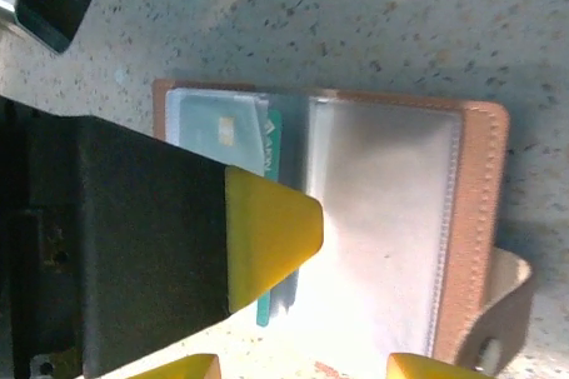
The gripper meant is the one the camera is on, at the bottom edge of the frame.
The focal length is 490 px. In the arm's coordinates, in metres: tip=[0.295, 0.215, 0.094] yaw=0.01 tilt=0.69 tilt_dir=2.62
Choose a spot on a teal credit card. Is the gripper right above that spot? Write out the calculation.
Teal credit card: at (273, 128)
Where the gripper would land: (437, 282)
Gap right in the picture ≈ -0.061 m
Gap up in the picture ≈ 0.048 m
Picture right, in the arm's axes = (cos(yaw), sin(yaw)) = (cos(0.01), sin(0.01)) = (1.000, 0.010)
Picture up, in the arm's axes = (-sin(yaw), cos(yaw)) = (-0.010, 1.000)
Move = gap right × picture right + gap up × picture up = -0.061 × (1.000, 0.010) + 0.048 × (-0.010, 1.000) = (-0.061, 0.047) m
Goal = tip + move = (0.295, 0.215) + (-0.061, 0.047) = (0.234, 0.262) m
Distance to move = √((-0.061)² + 0.047²) = 0.077 m
Lined up (within 0.02 m)? 0.077 ≥ 0.02, so no
